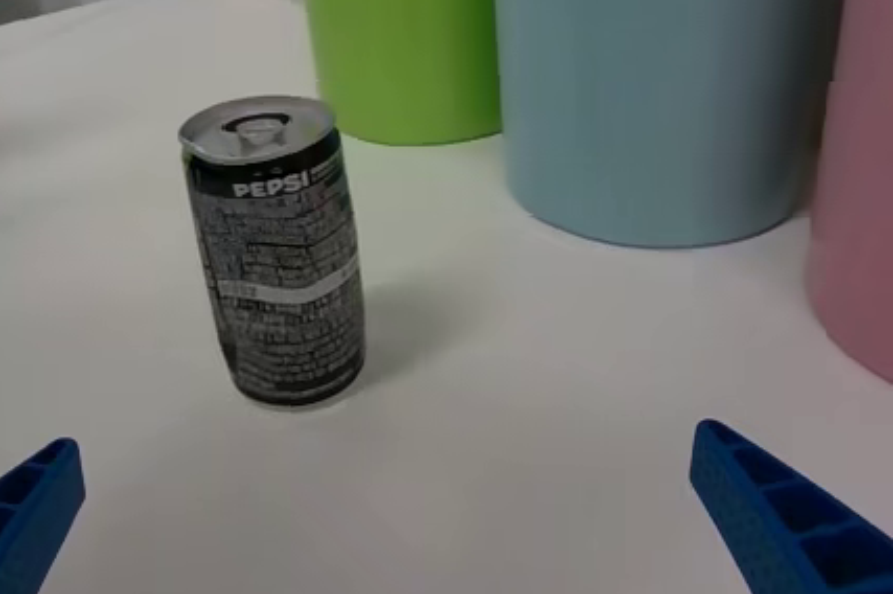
What's the minimum gripper opening that fits around the can seen at column 270, row 199?

roughly 2.1 in

In the real world, how long is the can seen at column 270, row 199?

close to 4.3 in

Could you estimate how far the can seen at column 270, row 199 is from the camera?

I'd estimate 10.2 in.

